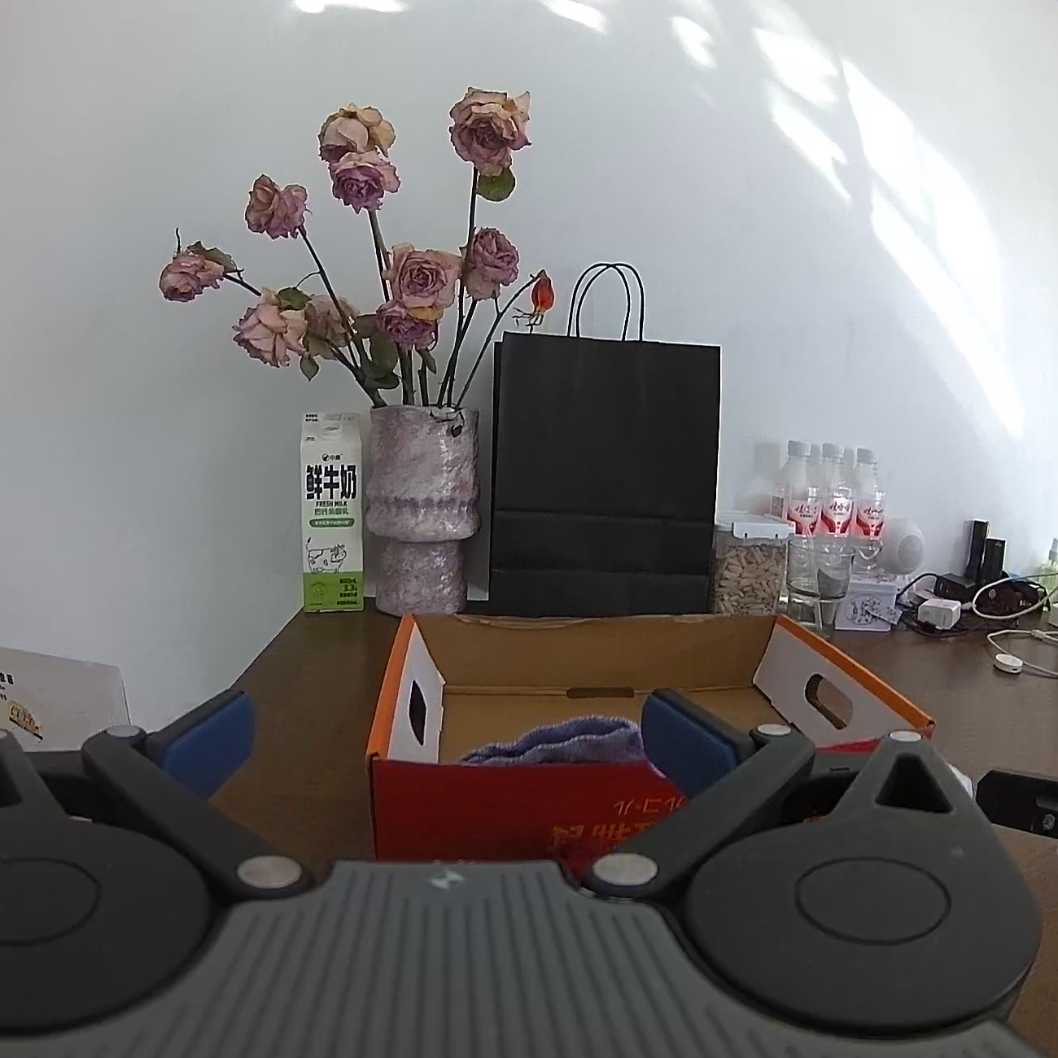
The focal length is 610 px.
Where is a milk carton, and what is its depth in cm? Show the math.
Location: (330, 439)
Edges: (330, 414), (332, 610)
Size in the image = √((332 - 330)² + (610 - 414)²) = 196 px
True size ≈ 23.5 cm
Depth = focal length × true size / size in the image = 610 × 23.5 / 196 = 73.1 cm
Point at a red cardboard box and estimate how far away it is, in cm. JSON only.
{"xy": [465, 684], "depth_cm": 50.4}
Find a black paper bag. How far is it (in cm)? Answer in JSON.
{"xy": [605, 431], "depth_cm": 65.8}
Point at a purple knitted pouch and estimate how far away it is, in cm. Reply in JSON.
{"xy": [587, 740], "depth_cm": 25.1}
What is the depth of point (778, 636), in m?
0.48
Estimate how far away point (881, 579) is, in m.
0.65
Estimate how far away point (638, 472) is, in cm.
65.8
